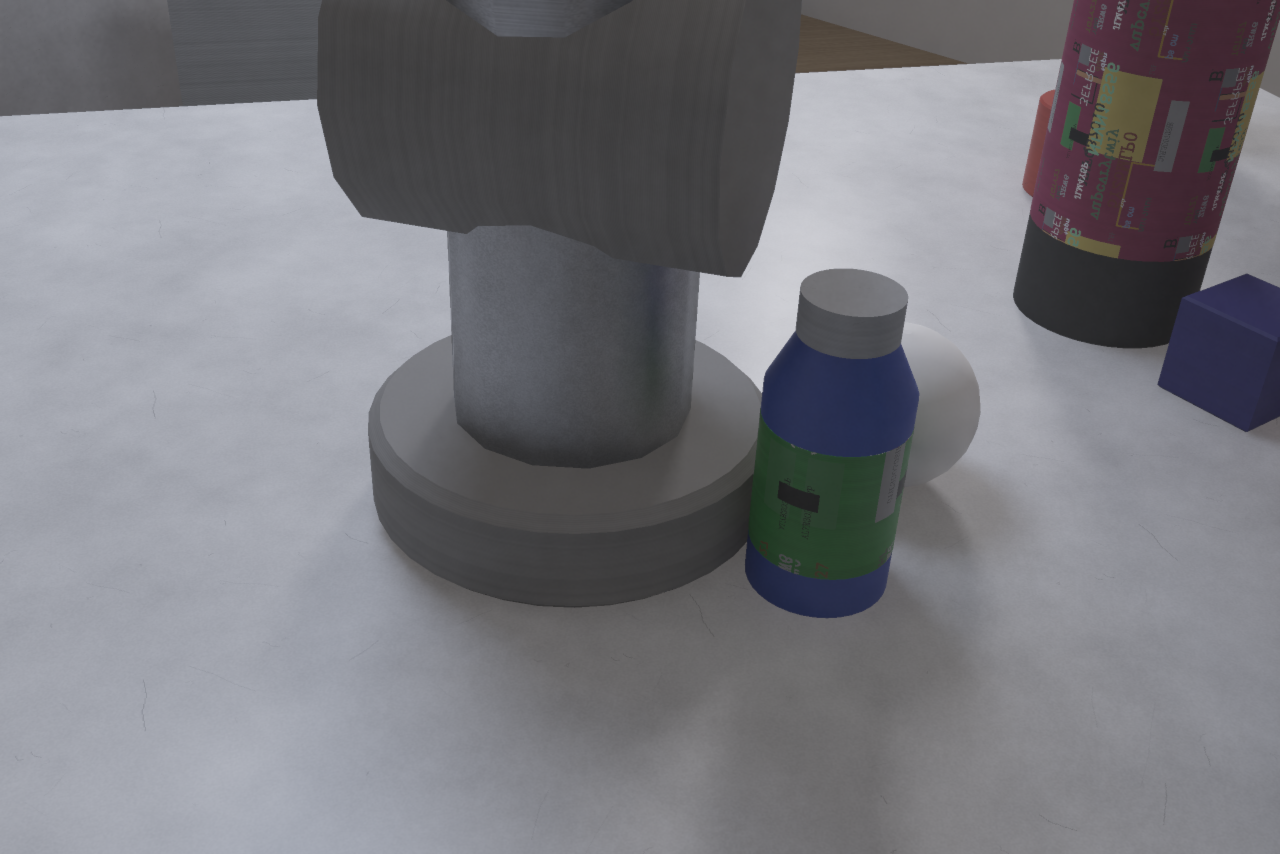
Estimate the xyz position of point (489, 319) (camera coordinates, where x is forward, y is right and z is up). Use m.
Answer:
(0.389, -0.044, 0.031)

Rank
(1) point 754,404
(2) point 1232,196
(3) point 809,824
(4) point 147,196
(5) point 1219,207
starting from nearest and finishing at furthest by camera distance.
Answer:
1. (3) point 809,824
2. (1) point 754,404
3. (5) point 1219,207
4. (4) point 147,196
5. (2) point 1232,196

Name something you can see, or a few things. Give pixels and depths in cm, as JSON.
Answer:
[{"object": "cube", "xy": [1228, 352], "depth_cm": 50.2}]

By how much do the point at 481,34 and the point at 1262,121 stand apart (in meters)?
0.642

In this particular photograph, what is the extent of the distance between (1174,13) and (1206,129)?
0.048 meters

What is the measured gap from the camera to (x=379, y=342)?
54.0 centimetres

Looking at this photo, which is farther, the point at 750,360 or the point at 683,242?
the point at 750,360

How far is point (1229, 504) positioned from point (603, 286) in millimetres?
243

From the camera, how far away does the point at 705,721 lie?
1.206 ft

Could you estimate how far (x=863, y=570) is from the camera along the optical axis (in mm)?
400

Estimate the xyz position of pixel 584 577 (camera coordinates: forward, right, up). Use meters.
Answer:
(0.395, -0.016, -0.044)

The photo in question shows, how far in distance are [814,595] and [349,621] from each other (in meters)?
0.139

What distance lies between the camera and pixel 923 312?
58.1 cm

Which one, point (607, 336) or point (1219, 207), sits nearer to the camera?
point (607, 336)

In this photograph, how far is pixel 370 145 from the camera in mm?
356

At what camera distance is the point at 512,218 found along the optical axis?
364 mm

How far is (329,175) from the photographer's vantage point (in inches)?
26.98

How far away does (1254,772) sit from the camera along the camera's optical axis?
1.179ft
